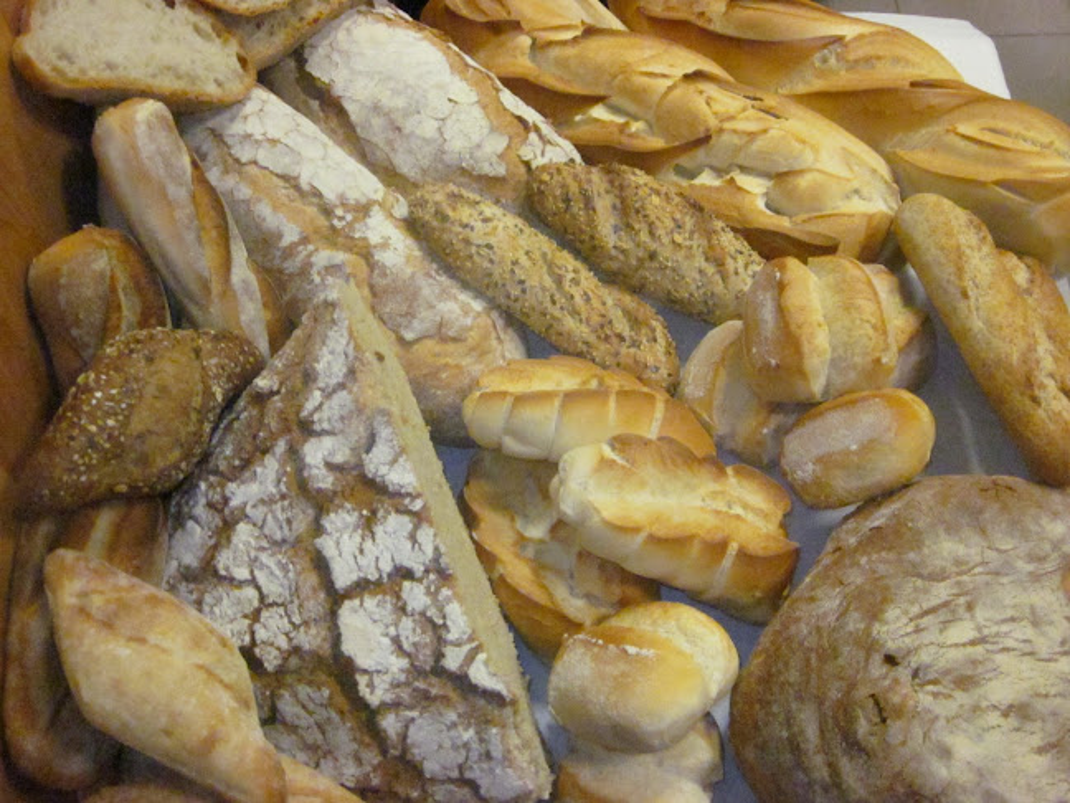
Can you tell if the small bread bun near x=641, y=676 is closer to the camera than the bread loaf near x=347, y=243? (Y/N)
Y
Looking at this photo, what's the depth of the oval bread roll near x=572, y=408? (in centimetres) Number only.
70.9
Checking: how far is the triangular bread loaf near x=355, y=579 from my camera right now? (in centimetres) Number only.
67.4
